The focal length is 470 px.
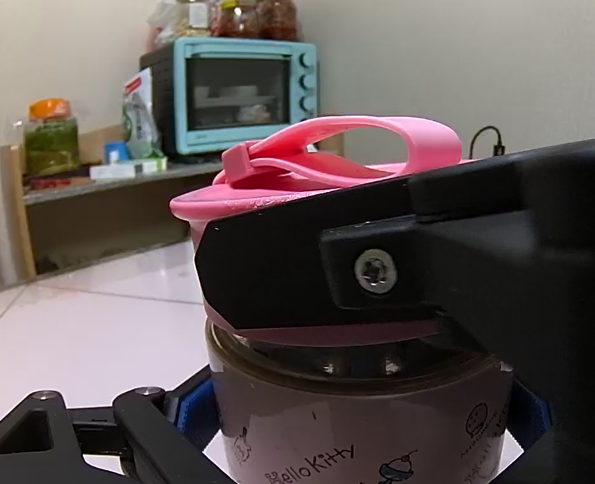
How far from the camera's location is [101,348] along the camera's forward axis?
0.34 metres

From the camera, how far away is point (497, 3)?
89.8cm

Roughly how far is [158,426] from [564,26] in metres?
1.04

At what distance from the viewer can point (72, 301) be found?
43.7cm

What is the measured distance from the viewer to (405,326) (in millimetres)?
74

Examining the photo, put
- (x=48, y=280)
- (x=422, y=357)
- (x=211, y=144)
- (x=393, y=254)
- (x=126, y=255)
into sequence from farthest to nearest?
(x=211, y=144), (x=126, y=255), (x=48, y=280), (x=422, y=357), (x=393, y=254)

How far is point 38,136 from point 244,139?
54.5cm

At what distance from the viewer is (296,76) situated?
1273mm

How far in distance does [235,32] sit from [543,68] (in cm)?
78.0

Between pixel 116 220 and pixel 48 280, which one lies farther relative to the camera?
pixel 116 220

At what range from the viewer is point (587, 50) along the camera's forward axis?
0.78 m

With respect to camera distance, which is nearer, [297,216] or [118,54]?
[297,216]

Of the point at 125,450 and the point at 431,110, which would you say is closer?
the point at 125,450

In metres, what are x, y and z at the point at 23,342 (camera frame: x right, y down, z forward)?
(-0.236, 0.083, 0.348)

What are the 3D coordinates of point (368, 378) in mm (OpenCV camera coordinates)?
(13, 25, 84)

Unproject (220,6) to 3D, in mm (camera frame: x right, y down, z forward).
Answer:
(-225, -630, 1156)

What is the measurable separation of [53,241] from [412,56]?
1.03 m

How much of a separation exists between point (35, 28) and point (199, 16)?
18.33 inches

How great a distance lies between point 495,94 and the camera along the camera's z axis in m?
0.96

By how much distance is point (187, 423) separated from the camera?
10.0 cm

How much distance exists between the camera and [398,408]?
0.271 ft

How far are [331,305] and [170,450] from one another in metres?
0.04

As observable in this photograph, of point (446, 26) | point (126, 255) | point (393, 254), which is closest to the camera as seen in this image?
point (393, 254)
